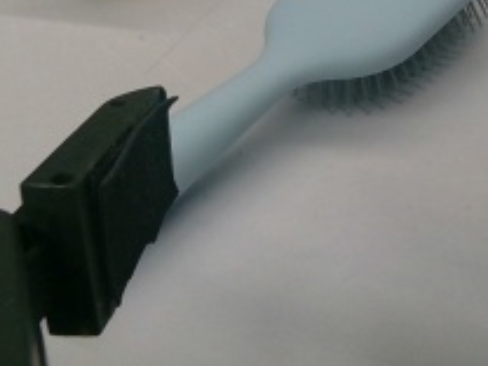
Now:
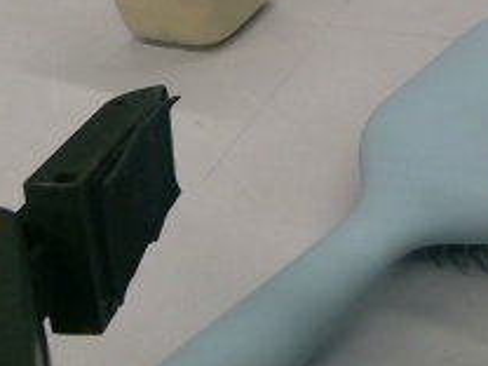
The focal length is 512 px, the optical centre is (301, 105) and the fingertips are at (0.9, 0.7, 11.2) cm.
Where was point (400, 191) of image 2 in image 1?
[291, 43]
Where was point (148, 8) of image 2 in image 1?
out of view
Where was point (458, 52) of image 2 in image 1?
out of view
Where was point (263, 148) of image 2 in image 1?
[196, 50]
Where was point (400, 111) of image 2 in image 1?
out of view
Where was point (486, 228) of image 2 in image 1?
[356, 64]
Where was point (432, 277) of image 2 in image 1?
[324, 120]
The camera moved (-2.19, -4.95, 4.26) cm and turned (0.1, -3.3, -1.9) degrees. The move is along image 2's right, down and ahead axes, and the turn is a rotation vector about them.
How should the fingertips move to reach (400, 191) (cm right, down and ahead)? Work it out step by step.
In image 1: (291, 43)
Lens distortion: small
With the camera's turn undone = (291, 43) rotated by (-0.1, 3.3, 1.9) degrees = (323, 44)
Shift in y = 44 − 191 = -147 px
Pixels from centre = 44 − 105 = -61 px
Depth = (focal length × move down − pixels from centre × move ahead) ÷ shift = (512 × (-4.95) − (-61) × 4.26) ÷ (-147) = (-2534.4 − (-259.86)) ÷ (-147) = -2274.54 ÷ (-147) = 15.5 cm
Right of the camera = (x − centre x) × depth ÷ focal length = (400 − 301) × 15.5 ÷ 512 = 3.0 cm
Down from the camera = (y − centre y) × depth ÷ focal length = (191 − 105) × 15.5 ÷ 512 = 2.6 cm
From the fingertips = (right, down, depth) − fingertips = (3.0, 2.6, 15.5) − (0.9, 0.7, 11.2) = (2.1, 1.9, 4.3) cm
Between the fingers? no
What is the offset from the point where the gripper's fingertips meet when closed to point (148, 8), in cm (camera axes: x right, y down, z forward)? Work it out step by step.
In image 1: out of view, so can't triangulate
Estimated depth ≈ 29.3 cm
Right of the camera = (x − centre x) × depth ÷ focal length = (148 − 301) × 29.3 ÷ 512 = -8.8 cm
Down from the camera = (y − centre y) × depth ÷ focal length = (8 − 105) × 29.3 ÷ 512 = -5.6 cm
From the fingertips = (right, down, depth) − fingertips = (-8.8, -5.6, 29.3) − (0.9, 0.7, 11.2) = (-9.7, -6.3, 18.1) cm
Between the fingers? no
